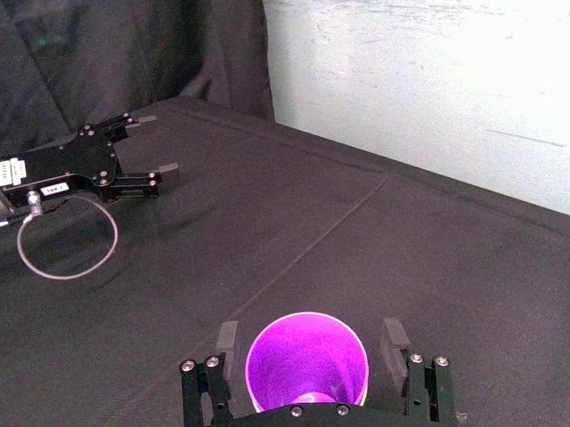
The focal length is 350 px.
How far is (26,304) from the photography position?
361mm

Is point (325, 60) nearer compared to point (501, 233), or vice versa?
point (501, 233)

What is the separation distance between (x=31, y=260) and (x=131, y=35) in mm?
517

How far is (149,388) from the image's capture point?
0.279m

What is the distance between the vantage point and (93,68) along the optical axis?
697mm

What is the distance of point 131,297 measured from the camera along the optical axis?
0.355 meters

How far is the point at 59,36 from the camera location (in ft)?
2.096

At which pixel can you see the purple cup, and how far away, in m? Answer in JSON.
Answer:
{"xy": [307, 368], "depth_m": 0.237}

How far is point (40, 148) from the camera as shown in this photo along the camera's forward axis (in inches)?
26.66

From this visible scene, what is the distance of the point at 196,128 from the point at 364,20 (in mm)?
411

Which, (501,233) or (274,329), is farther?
(501,233)

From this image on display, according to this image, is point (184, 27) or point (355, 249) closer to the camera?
point (355, 249)

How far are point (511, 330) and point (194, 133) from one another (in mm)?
565

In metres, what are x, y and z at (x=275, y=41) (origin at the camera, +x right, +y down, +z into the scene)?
(-0.034, -0.466, 0.914)

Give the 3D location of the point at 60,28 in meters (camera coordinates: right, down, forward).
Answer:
(-0.417, -0.348, 0.634)

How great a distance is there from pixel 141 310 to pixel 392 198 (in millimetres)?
312

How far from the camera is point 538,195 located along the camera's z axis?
0.648m

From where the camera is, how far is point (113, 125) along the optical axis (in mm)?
368
